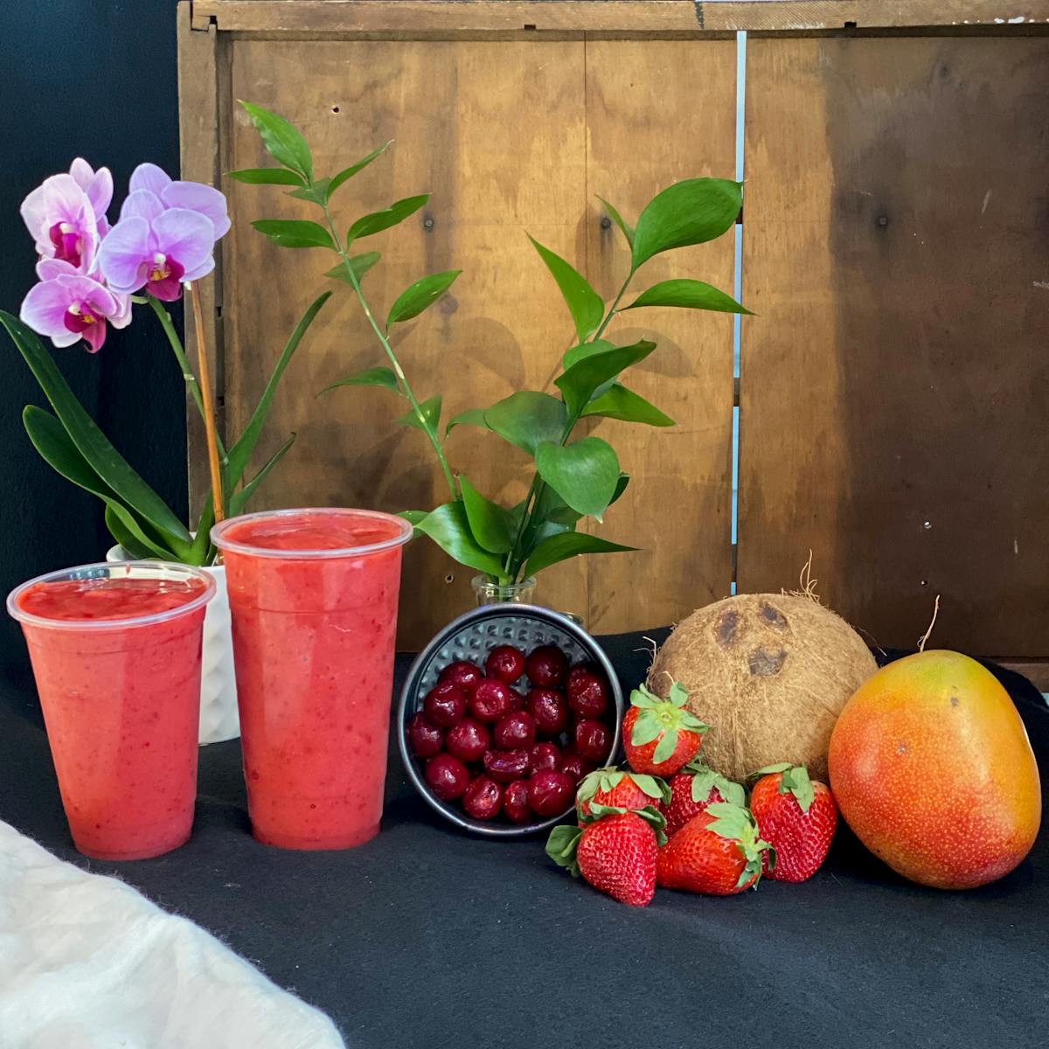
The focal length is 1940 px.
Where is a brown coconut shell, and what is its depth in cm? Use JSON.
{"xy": [764, 677], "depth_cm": 97.7}
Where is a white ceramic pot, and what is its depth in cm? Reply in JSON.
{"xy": [213, 663], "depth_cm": 107.3}
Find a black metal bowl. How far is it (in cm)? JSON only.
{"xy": [476, 649], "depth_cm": 99.9}
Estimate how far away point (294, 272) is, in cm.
121.3
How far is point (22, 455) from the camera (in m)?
1.20
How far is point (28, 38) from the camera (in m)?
1.17
